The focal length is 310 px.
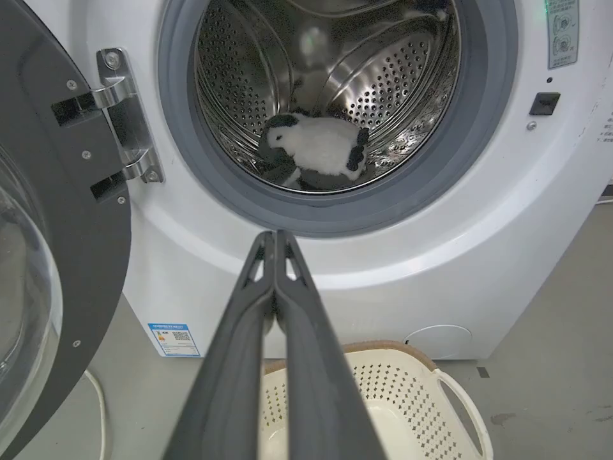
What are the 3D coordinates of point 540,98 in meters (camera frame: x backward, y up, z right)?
(-0.323, 0.130, 0.231)

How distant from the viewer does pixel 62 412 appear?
52.8cm

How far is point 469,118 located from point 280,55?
456 millimetres

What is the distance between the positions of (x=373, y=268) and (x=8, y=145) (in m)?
0.417

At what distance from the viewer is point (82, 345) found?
31.7 cm

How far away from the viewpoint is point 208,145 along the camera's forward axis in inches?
14.49

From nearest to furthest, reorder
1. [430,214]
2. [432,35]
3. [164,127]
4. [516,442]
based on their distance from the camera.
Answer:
1. [164,127]
2. [430,214]
3. [516,442]
4. [432,35]

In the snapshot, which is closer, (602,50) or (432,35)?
(602,50)

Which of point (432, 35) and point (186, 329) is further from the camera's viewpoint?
point (432, 35)

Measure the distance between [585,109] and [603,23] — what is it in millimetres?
75

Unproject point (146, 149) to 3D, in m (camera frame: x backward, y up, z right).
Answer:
(-0.349, 0.092, -0.182)

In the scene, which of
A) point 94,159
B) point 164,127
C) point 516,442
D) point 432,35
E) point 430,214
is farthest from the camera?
point 432,35

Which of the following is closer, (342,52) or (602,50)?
(602,50)

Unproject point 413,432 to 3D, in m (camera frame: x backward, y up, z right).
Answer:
(-0.501, -0.328, 0.173)

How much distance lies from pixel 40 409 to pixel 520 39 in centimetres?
58.1

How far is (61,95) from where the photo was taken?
249 millimetres

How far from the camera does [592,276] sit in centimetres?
78.8

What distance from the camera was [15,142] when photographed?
22.8cm

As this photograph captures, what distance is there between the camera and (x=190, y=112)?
33.2 centimetres

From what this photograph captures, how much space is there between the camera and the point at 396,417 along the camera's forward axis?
1.719ft

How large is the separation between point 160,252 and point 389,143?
1.679ft

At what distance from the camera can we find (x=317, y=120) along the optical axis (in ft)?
2.107

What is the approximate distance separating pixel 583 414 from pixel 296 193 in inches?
24.95
